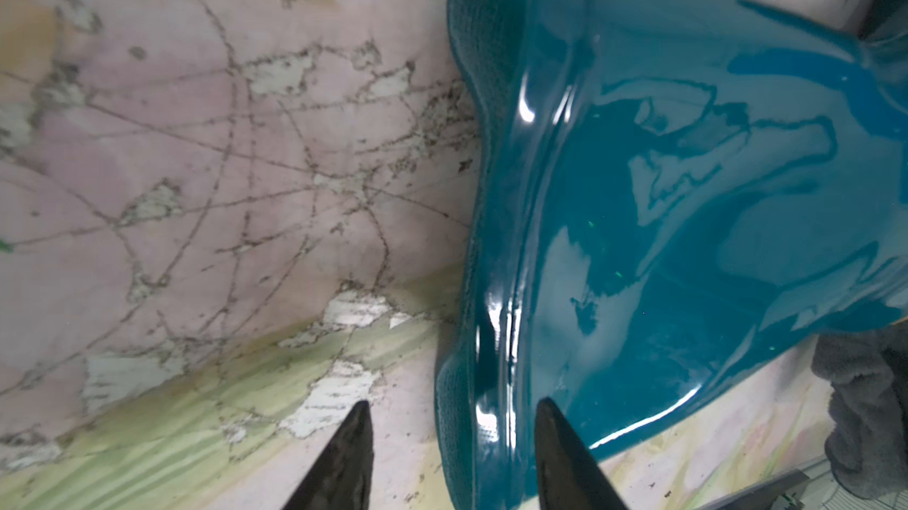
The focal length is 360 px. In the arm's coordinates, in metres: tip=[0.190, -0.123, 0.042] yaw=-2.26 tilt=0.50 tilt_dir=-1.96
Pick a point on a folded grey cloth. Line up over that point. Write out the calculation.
Folded grey cloth: pixel (858, 404)
Going straight down, the gripper lands at: (411, 348)
Error right in the picture ≈ 0.317 m
Error up in the picture ≈ -0.126 m
Picture right, in the arm's axes = (cos(yaw), sin(yaw)) = (cos(-2.26), sin(-2.26)) = (-0.636, -0.772)
Picture up, in the arm's axes = (-sin(yaw), cos(yaw)) = (0.772, -0.636)
Move = error right × picture right + error up × picture up = 0.317 × (-0.636, -0.772) + (-0.126) × (0.772, -0.636) = (-0.299, -0.165) m
New position = tip + move = (0.190, -0.123) + (-0.299, -0.165) = (-0.109, -0.288) m
Distance to move = √((-0.299)² + (-0.165)²) = 0.342 m
Already lined up (within 0.02 m)? 0.342 ≥ 0.02, so no
